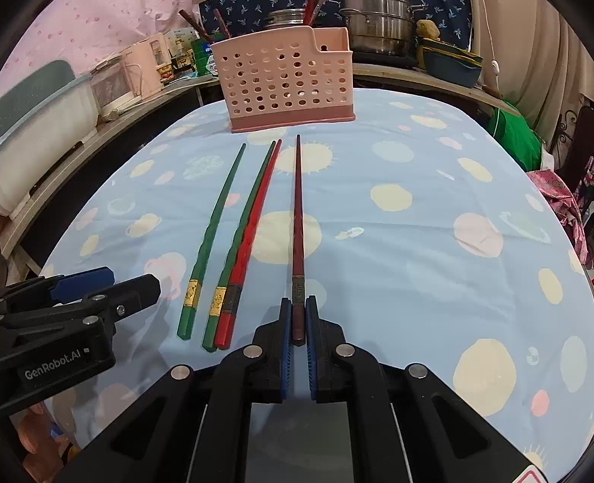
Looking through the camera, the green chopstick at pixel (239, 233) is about 0.17 metres away.
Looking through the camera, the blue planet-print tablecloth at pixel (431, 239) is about 0.15 metres away.
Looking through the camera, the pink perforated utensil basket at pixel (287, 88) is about 0.27 metres away.
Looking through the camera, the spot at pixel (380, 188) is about 0.19 metres away.
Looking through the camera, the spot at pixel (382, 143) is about 0.24 metres away.
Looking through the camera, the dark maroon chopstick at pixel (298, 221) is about 0.17 metres away.
